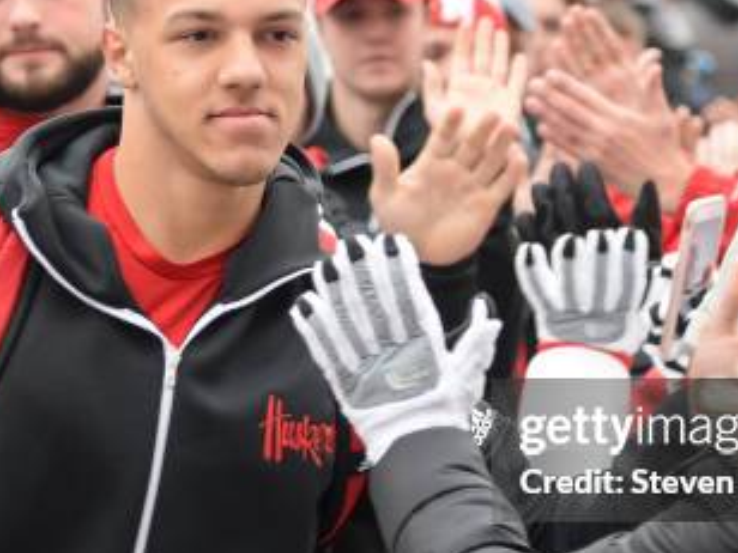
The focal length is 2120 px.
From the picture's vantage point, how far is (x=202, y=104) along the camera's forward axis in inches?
131

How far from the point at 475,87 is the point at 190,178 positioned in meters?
0.58

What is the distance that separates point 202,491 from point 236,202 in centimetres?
51

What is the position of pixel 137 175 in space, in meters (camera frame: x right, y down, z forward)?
(-0.37, -0.16, 3.40)

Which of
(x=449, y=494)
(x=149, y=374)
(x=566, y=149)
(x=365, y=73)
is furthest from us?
(x=365, y=73)

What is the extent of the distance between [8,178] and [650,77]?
69.1 inches

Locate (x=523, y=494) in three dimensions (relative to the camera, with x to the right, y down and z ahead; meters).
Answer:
(0.23, 0.32, 3.16)

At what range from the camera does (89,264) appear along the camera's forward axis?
10.5 feet

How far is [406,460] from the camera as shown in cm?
272

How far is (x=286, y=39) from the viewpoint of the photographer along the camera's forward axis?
3.45 m

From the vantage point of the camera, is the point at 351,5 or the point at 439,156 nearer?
the point at 439,156

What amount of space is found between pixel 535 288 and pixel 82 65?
1.72m

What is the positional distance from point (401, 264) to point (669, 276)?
1050 millimetres

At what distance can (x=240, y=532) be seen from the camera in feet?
10.5

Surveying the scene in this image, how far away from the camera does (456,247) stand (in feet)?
12.1

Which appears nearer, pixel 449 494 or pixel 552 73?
pixel 449 494

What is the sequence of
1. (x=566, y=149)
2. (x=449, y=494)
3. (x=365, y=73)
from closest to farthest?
(x=449, y=494) < (x=566, y=149) < (x=365, y=73)

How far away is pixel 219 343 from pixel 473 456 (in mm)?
644

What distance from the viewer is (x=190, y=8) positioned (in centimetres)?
336

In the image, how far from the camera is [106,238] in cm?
322

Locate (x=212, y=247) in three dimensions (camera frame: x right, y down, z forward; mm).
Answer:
(-251, -46, 3392)

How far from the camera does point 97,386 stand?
3144 millimetres

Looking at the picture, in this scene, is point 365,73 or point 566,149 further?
point 365,73
